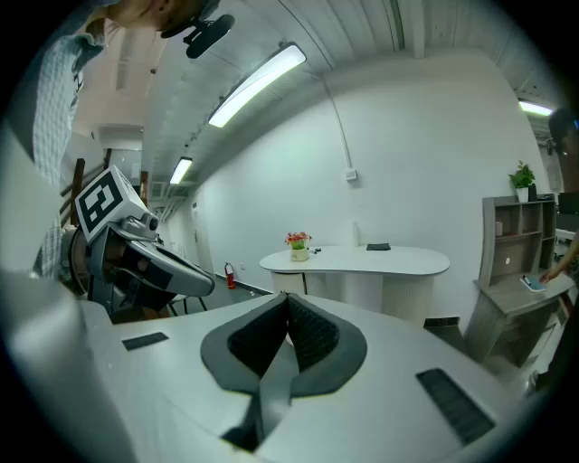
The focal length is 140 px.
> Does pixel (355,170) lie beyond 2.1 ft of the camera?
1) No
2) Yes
2
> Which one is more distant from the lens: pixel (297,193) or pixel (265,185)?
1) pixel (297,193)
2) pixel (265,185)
2
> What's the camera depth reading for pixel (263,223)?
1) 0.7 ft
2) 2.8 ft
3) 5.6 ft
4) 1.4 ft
3
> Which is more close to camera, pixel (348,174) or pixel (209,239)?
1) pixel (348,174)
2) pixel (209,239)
1
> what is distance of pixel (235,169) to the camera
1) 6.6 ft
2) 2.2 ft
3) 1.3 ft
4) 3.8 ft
1
